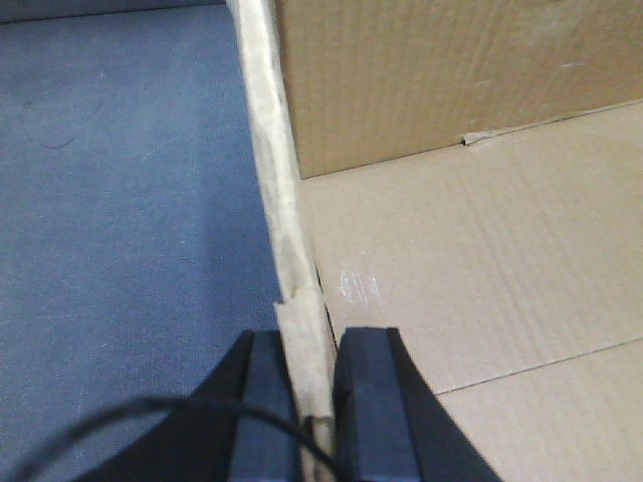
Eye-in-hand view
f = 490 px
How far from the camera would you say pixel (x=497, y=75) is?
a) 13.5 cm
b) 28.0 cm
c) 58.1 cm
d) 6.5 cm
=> b)
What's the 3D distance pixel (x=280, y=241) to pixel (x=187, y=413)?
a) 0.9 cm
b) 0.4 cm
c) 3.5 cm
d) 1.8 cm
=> c)
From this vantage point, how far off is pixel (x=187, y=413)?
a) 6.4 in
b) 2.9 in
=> b)
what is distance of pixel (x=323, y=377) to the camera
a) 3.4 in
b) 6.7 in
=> a)
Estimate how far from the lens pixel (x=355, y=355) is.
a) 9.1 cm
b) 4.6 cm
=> a)
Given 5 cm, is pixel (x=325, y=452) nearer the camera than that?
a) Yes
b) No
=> b)
